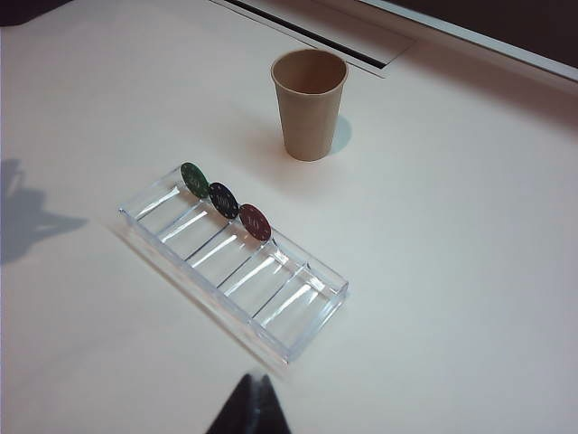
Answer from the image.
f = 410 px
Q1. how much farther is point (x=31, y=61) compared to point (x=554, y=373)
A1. 260 mm

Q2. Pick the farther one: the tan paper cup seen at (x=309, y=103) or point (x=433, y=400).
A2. the tan paper cup seen at (x=309, y=103)

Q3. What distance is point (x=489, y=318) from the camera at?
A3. 334 mm

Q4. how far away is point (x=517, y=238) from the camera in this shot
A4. 382 mm

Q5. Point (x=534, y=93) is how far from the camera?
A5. 516 mm

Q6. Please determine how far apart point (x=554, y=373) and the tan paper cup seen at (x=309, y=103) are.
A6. 293 mm

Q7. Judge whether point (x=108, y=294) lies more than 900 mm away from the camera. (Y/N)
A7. N

